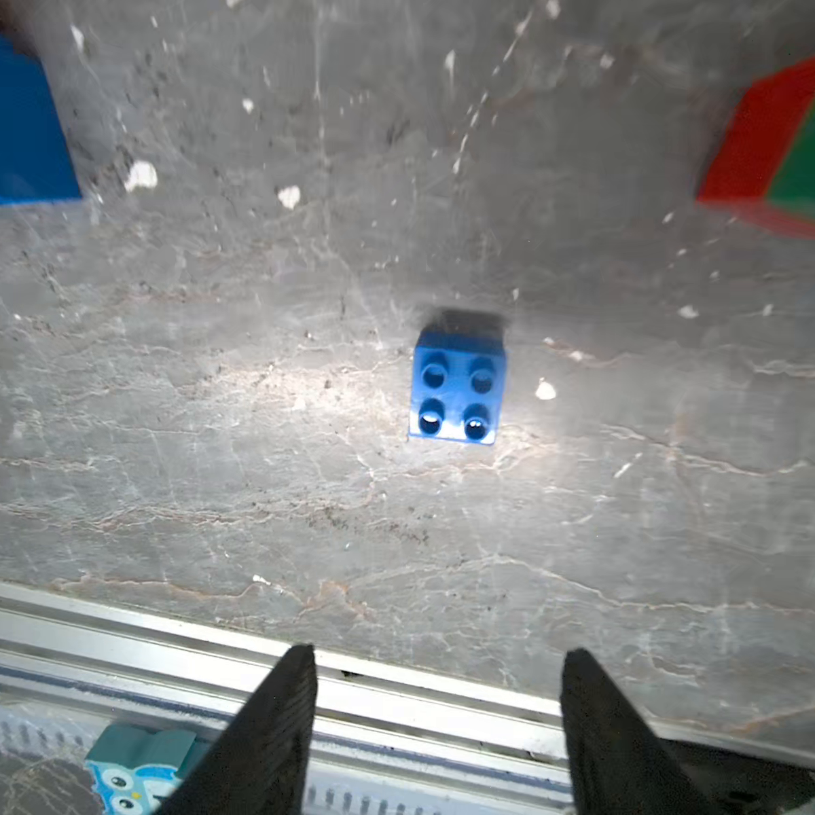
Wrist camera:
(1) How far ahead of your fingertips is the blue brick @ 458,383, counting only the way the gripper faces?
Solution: 8.1 centimetres
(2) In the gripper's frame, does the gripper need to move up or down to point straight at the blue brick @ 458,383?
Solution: up
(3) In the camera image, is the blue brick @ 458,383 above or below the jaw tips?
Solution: above
